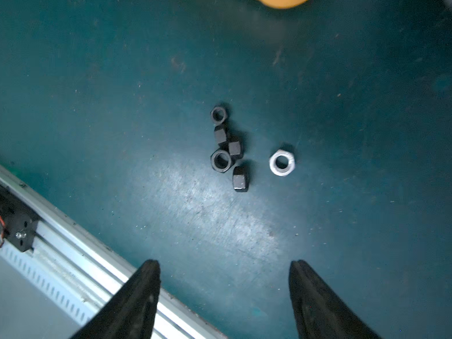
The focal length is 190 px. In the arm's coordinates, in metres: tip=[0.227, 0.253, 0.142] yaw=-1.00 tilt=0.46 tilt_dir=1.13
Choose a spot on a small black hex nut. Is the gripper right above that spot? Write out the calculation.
Small black hex nut: at (240, 181)
Spot straight below the gripper: (249, 202)
Gap right in the image ≈ -0.008 m
Gap up in the image ≈ 0.025 m
Image right, in the arm's axes = (cos(yaw), sin(yaw)) = (cos(-1.00), sin(-1.00)) = (0.540, -0.841)
Image up, in the arm's axes = (-sin(yaw), cos(yaw)) = (0.841, 0.540)
Move = gap right × image right + gap up × image up = -0.008 × (0.540, -0.841) + 0.025 × (0.841, 0.540) = (0.017, 0.020) m
Target = tip + move = (0.227, 0.253) + (0.017, 0.020) = (0.244, 0.273) m
Distance to move = √(0.017² + 0.020²) = 0.026 m
Lined up (within 0.02 m)? 0.026 ≥ 0.02, so no
